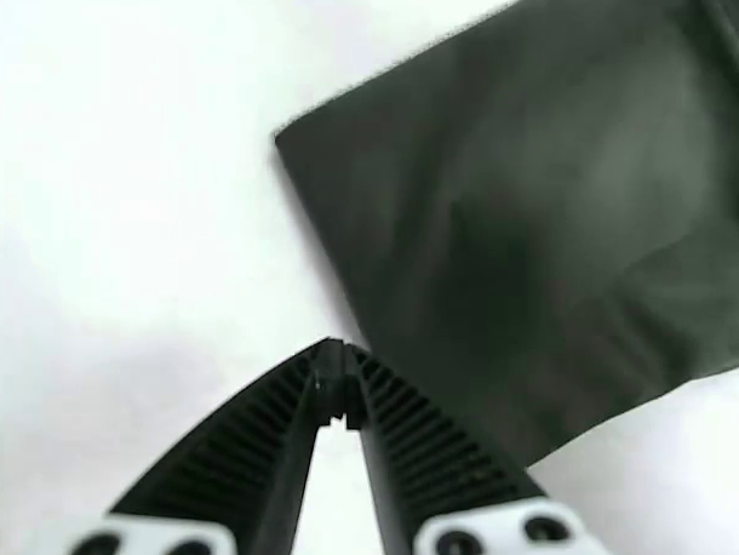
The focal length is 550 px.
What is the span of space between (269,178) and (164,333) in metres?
0.076

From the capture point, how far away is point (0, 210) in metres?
0.235

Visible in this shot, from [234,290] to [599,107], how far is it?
0.517 ft

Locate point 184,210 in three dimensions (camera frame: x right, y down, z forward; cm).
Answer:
(-7.7, -2.8, 22.8)

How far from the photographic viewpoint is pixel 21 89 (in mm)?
241

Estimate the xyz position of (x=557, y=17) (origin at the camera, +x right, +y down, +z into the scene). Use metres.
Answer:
(0.073, -0.100, 0.212)

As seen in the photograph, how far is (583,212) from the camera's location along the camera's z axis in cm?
20.1

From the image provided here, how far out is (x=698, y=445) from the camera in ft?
0.658

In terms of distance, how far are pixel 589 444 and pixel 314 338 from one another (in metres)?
0.111

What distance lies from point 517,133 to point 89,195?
177 mm

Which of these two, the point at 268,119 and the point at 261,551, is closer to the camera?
the point at 261,551

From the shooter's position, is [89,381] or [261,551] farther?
[89,381]

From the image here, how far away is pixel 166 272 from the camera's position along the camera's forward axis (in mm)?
226

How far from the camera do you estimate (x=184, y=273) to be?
0.738 ft

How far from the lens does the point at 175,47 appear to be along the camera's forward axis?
0.237 m

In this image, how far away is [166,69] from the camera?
0.774 feet

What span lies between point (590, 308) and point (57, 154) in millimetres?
226

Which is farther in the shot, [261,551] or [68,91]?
[68,91]

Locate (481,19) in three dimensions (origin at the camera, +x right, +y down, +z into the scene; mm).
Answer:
(44, -102, 218)

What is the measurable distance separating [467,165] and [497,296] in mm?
51

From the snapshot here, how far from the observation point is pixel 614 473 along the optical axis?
7.95 inches
